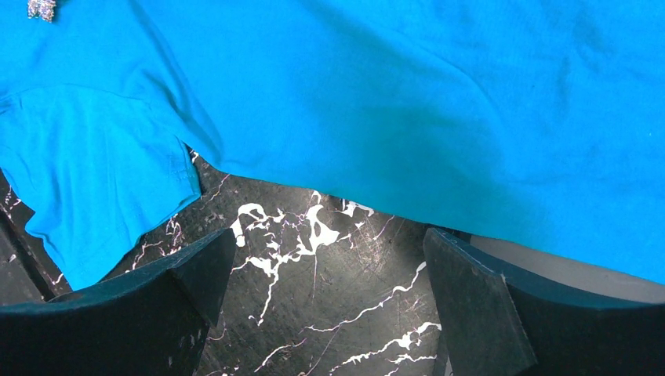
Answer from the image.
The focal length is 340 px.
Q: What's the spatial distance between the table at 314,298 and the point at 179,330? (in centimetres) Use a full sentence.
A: The actual distance between the table at 314,298 and the point at 179,330 is close to 14.6 centimetres.
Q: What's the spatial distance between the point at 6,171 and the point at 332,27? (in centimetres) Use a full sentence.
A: The actual distance between the point at 6,171 and the point at 332,27 is close to 31.0 centimetres.
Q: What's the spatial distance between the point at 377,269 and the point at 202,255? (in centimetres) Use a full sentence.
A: The actual distance between the point at 377,269 and the point at 202,255 is close to 13.2 centimetres.
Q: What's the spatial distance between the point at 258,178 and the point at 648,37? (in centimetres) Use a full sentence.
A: The actual distance between the point at 258,178 and the point at 648,37 is close to 22.4 centimetres.
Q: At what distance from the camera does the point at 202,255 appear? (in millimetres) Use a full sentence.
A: The point at 202,255 lies at roughly 114 millimetres from the camera.
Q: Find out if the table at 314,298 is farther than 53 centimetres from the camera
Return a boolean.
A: False
